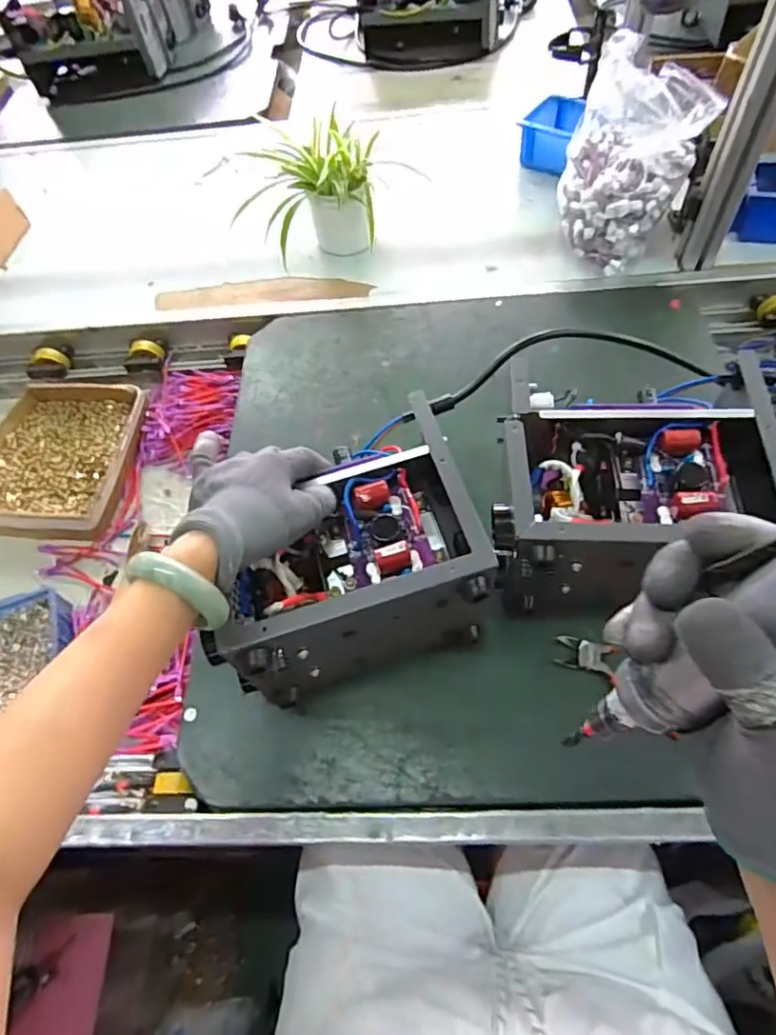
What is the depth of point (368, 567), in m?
0.429
